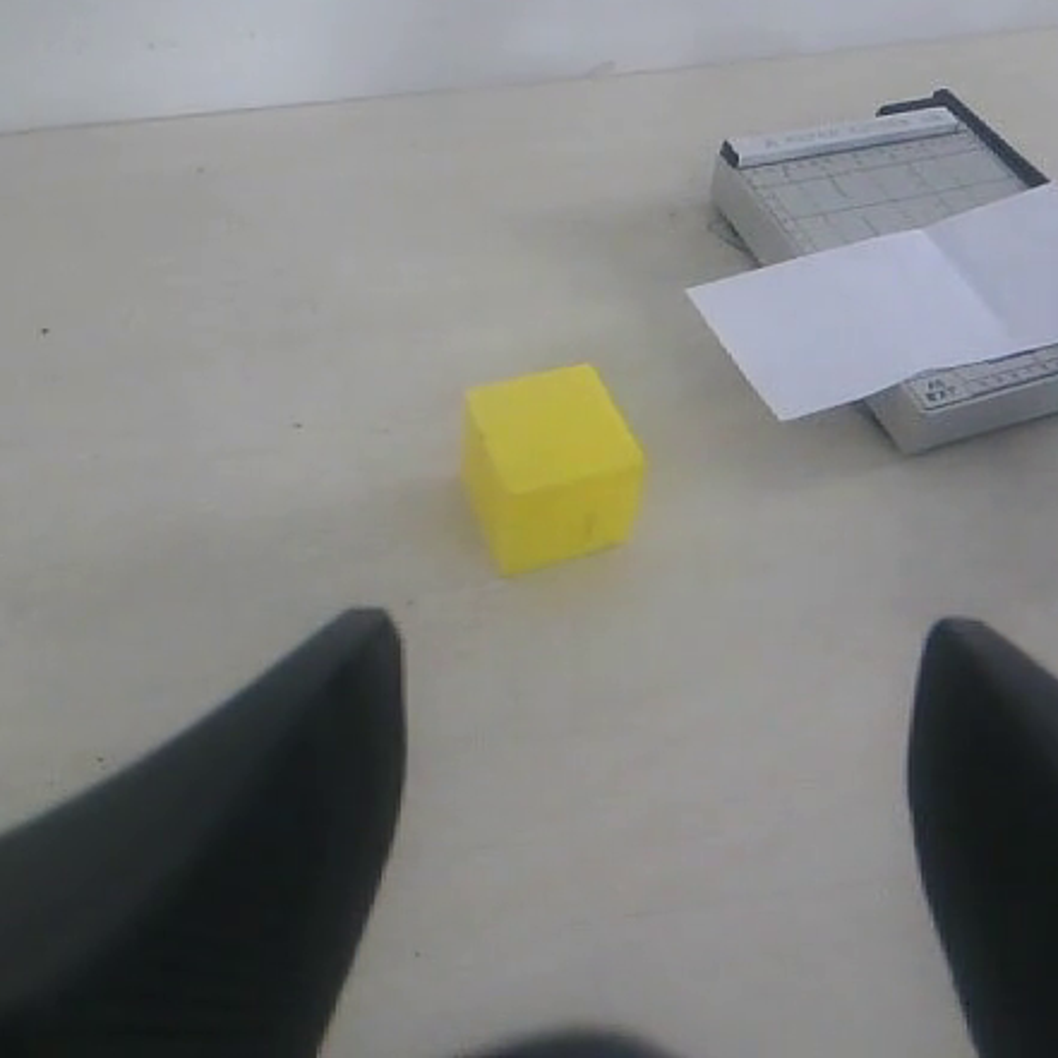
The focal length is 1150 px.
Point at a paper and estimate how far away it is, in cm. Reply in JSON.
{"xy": [1013, 277], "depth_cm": 64.9}
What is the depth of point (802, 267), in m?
0.625
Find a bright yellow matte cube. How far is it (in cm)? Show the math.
Location: (550, 447)
Opposite edges: (528, 377), (578, 555)
Apparent size = sqrt((578 - 528)^2 + (555 - 377)^2) = 185 px
Actual size: about 8.3 cm
Distance from the camera = focal length * actual size / apparent size = 1150 * 8.3 / 185 = 51.6 cm
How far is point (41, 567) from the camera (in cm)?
48.1
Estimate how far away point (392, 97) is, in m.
0.733
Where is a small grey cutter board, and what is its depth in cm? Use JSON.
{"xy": [802, 193], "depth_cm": 67.1}
